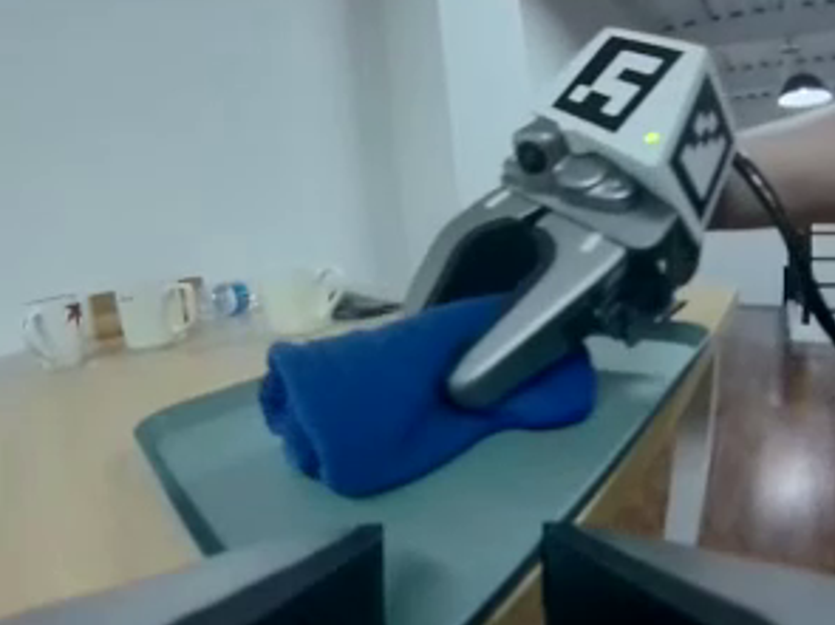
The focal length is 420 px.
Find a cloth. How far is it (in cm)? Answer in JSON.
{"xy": [360, 414], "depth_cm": 15.4}
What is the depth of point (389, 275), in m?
1.354
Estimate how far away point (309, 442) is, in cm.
16.3
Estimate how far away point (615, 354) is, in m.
0.302
